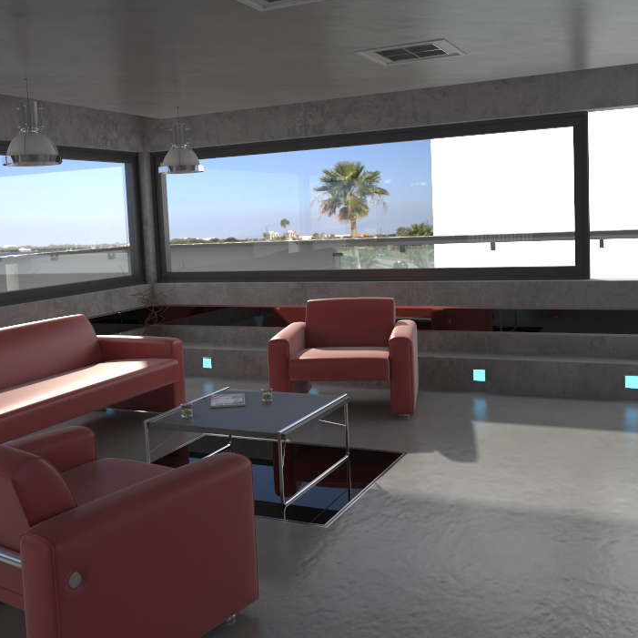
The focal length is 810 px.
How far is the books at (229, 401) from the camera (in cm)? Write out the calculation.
Edges: (210, 401), (245, 399)
Real span: about 23.8 cm
Span in the image = sqrt((245 - 210)^2 + (401 - 399)^2) = 35 px
Depth = focal length * real span / span in the image = 810 * 23.8 / 35 = 550.8 cm
